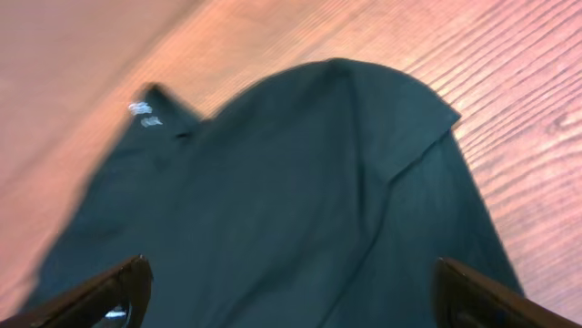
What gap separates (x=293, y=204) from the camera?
0.31 metres

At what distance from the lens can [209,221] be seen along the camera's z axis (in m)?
0.34

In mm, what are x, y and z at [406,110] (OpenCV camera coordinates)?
(114, -50, 283)

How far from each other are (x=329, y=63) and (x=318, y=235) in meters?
0.18

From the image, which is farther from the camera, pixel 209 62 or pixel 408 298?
pixel 209 62

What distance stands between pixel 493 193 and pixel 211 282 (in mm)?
294

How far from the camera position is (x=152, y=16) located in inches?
15.38

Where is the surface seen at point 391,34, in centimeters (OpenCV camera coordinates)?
(10.8, -13.4, 30.6)

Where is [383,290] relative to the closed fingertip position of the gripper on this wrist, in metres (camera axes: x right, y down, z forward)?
(0.086, 0.081, 0.172)

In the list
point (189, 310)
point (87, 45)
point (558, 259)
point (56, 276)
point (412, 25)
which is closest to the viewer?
point (558, 259)

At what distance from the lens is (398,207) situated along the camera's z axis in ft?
0.90

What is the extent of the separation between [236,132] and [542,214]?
0.986ft

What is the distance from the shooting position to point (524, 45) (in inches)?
10.30

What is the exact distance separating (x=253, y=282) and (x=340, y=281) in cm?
9.3

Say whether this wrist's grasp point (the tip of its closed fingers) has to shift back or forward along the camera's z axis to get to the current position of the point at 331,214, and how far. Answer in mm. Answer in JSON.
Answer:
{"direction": "forward", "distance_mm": 200}

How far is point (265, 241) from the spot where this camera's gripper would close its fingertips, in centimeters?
22.7

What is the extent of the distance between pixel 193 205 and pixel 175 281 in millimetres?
91

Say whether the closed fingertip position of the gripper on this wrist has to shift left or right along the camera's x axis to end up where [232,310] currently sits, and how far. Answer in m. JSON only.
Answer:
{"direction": "left", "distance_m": 0.060}

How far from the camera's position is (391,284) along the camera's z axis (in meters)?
0.27

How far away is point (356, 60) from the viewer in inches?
12.37

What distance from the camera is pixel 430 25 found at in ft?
0.96

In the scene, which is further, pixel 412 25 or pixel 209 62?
pixel 209 62

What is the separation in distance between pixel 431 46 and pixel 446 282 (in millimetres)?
272

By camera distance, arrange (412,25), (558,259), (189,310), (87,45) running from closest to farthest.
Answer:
(558,259) → (412,25) → (189,310) → (87,45)

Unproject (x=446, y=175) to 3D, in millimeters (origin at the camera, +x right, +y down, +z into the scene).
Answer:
(142, 11, 264)

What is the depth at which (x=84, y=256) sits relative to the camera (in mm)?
404
